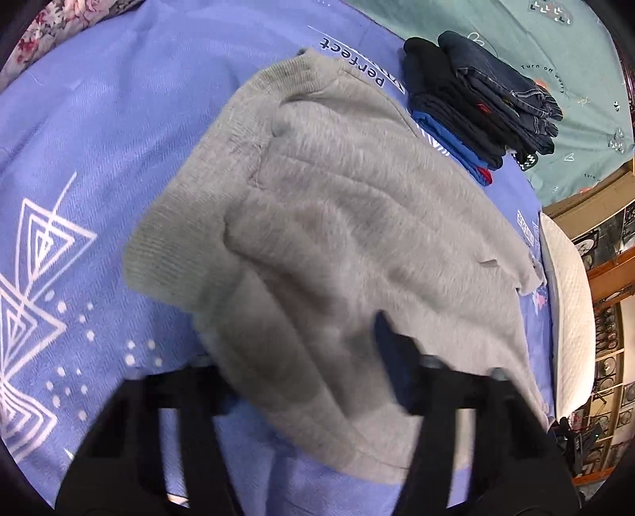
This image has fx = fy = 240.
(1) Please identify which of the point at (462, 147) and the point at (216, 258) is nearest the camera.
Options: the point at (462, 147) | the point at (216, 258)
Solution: the point at (216, 258)
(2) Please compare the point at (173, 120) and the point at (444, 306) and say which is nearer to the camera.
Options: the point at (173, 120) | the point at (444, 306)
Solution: the point at (173, 120)
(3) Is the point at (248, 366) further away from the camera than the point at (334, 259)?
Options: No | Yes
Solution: No
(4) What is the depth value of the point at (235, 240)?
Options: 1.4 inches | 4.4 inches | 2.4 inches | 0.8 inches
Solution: 4.4 inches
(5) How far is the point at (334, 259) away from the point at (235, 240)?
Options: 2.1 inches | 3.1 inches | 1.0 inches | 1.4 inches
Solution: 2.1 inches
